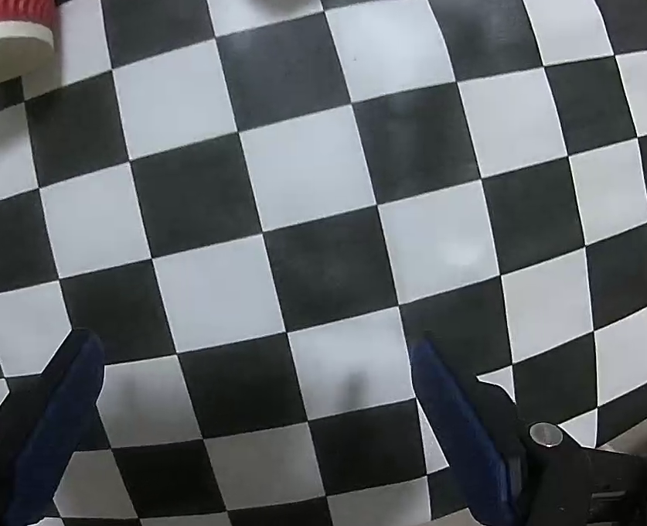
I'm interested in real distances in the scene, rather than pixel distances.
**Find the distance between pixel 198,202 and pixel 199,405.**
About 3.3 inches.

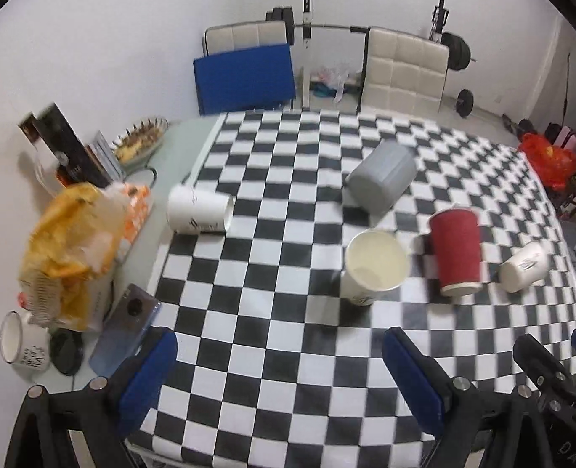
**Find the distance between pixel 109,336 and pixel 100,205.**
About 8.0 inches.

